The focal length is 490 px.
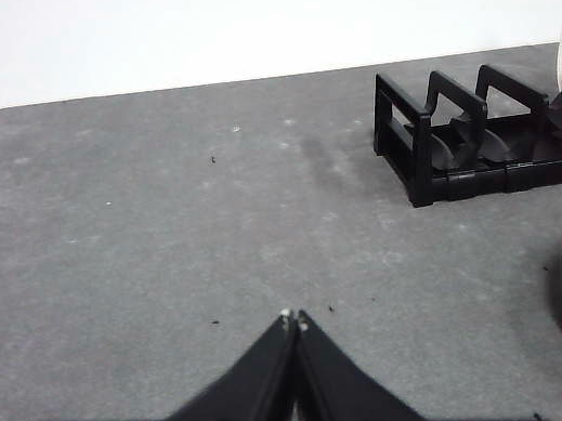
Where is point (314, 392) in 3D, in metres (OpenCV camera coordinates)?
(0.006, 0.033, 0.089)

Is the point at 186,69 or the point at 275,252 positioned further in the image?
the point at 186,69

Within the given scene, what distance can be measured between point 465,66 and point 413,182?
40.7 cm

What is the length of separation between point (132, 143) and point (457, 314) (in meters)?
0.413

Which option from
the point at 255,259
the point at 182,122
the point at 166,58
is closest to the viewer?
the point at 255,259

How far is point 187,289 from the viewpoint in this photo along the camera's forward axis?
337mm

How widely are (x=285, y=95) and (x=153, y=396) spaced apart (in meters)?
0.486

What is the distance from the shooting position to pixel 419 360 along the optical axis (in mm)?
267

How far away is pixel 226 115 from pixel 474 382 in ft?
1.499

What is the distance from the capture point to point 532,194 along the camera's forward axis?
40.2cm

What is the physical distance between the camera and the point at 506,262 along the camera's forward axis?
13.04 inches

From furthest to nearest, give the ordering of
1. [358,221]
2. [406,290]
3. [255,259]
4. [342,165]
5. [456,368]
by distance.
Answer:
[342,165], [358,221], [255,259], [406,290], [456,368]

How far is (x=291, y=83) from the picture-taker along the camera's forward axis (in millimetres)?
711

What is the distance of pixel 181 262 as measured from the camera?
14.32 inches

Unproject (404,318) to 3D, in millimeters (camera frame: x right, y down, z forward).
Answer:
(75, 66, 296)

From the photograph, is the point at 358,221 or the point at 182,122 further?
the point at 182,122

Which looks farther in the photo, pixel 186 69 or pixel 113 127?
pixel 186 69

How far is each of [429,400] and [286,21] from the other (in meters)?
0.607

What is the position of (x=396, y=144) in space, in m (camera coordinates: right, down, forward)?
(0.106, -0.061, 0.451)

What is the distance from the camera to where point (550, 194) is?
399 mm

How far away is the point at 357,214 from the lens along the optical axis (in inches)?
15.71

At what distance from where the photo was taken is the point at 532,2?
2.513 feet

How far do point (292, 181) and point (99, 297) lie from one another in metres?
0.201
